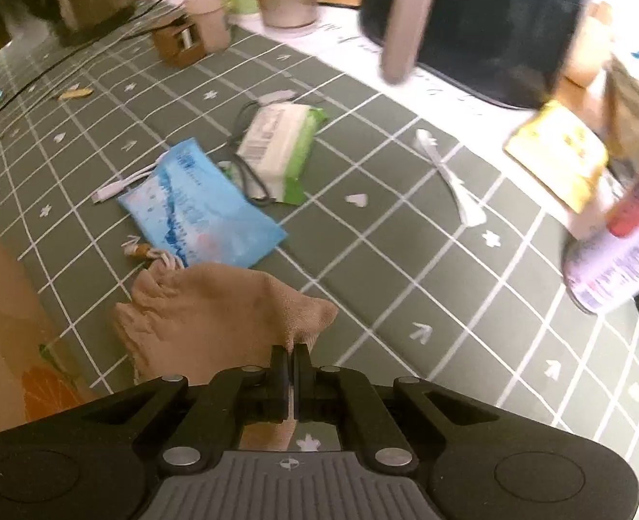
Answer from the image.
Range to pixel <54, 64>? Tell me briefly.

About 39 centimetres from the camera.

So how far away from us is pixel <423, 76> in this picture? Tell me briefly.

Roughly 35 centimetres.

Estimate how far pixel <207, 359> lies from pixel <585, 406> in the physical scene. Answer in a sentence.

I get 26 centimetres.

